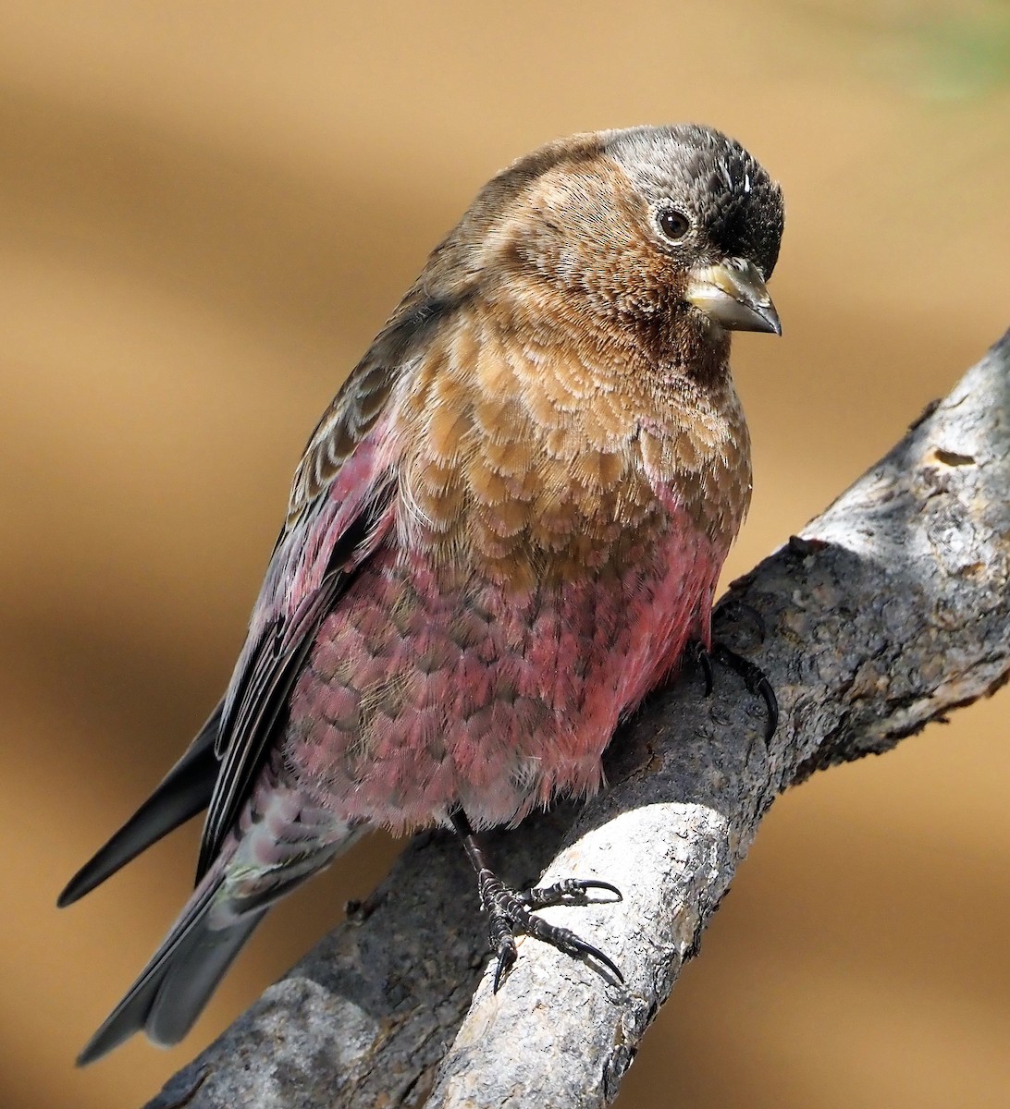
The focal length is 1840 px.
Looking through the camera, the bird @ (485, 543) is about 23.0 cm away.
Of point (247, 221) and point (374, 755), the one in front from the camera's view is point (374, 755).
The camera is separated from point (319, 741) by 25.2 cm.
